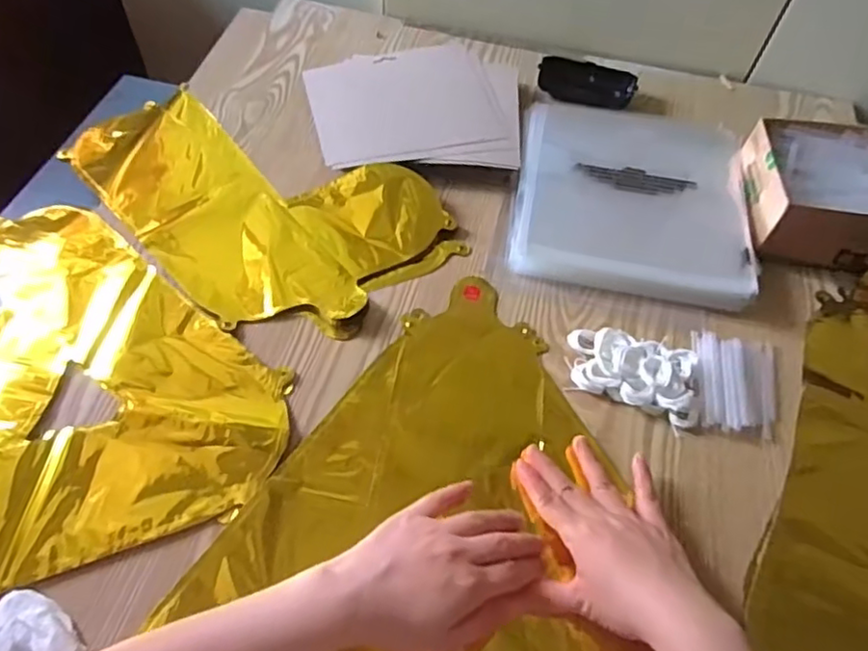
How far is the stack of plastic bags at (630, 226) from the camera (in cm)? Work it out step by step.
Edge pixels: (508, 232), (759, 271)
Actual size ~ 25.1 cm
Apparent size = sqrt((759 - 508)**2 + (271 - 232)**2) = 254 px
Focal length ~ 630 px
Depth = focal length * actual size / apparent size = 630 * 25.1 / 254 = 62.3 cm
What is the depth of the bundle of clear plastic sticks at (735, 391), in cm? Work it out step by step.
Edge pixels: (734, 338), (734, 433)
Actual size ~ 7.7 cm
Apparent size = 433 - 338 = 95 px
Depth = focal length * actual size / apparent size = 630 * 7.7 / 95 = 51.1 cm
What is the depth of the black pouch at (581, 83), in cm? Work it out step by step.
Edge pixels: (537, 75), (636, 92)
Actual size ~ 11.7 cm
Apparent size = sqrt((636 - 537)**2 + (92 - 75)**2) = 100 px
Depth = focal length * actual size / apparent size = 630 * 11.7 / 100 = 73.7 cm
